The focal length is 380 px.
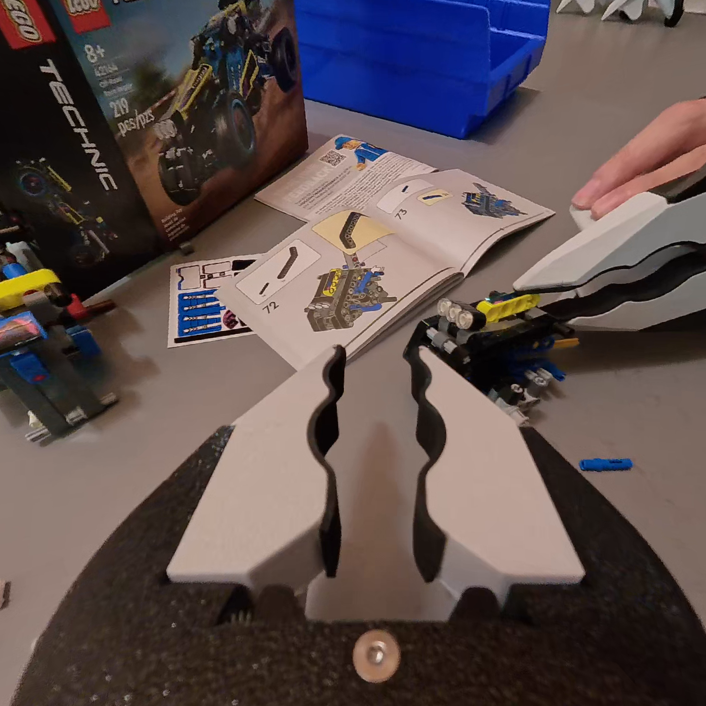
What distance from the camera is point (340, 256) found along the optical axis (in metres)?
0.265

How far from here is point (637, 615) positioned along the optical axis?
51 millimetres

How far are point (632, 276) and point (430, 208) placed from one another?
0.501 ft

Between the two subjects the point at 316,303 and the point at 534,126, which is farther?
the point at 534,126

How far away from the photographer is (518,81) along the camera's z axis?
0.452 meters

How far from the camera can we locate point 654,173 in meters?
0.173

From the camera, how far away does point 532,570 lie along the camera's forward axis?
59mm

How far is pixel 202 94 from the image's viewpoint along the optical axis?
0.275 meters

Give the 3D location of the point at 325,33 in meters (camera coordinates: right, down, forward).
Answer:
(-0.025, -0.317, 0.427)

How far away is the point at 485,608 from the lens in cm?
5.3

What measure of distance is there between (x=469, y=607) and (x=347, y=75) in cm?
51.3

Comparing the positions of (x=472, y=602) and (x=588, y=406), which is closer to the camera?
(x=472, y=602)

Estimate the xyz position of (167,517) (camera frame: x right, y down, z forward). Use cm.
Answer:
(-3.5, 3.2, 7.2)

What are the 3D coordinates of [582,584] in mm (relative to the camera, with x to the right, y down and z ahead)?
(37, 38, 56)

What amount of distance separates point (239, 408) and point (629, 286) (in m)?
0.209

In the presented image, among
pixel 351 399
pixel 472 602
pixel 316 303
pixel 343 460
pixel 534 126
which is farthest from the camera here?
pixel 534 126

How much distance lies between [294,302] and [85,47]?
0.499 ft

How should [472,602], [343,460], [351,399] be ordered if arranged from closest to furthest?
[472,602]
[343,460]
[351,399]

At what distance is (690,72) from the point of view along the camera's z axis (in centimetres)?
65.3

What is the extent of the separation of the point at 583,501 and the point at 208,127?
31.5 centimetres

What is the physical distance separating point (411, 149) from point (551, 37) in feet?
2.017

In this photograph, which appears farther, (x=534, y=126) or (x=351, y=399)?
(x=534, y=126)

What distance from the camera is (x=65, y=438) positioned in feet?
0.639
